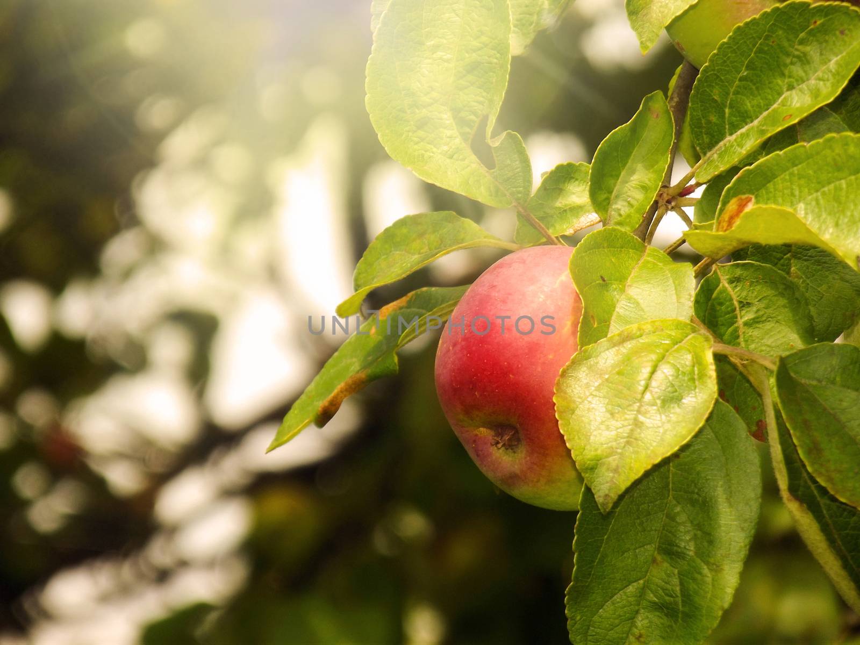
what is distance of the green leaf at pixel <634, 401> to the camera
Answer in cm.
About 24.7 cm
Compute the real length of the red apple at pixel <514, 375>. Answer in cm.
About 6.8 cm
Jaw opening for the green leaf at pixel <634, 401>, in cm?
About 4.1 cm
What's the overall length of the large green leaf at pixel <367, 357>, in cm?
About 7.4 cm
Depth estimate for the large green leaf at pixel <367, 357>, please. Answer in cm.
About 32.3 cm
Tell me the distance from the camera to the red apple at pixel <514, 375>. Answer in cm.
About 30.5 cm
